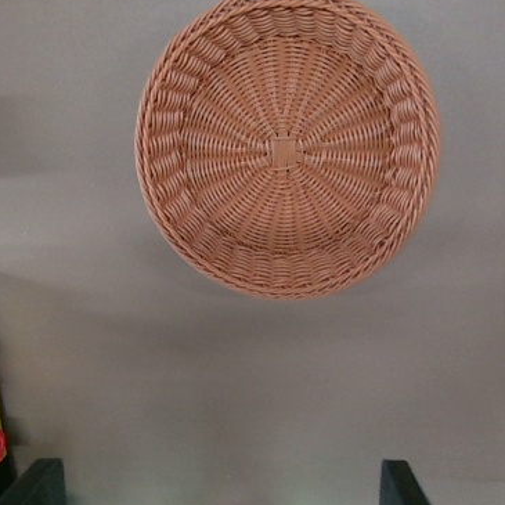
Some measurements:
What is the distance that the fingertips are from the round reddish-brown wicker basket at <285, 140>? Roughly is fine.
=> ~44 centimeters.
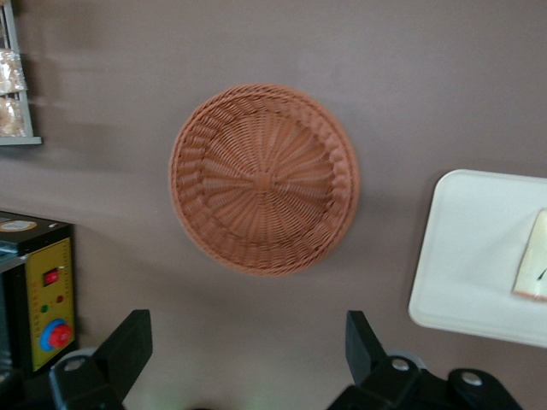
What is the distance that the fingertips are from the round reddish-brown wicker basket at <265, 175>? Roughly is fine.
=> ~39 centimeters.
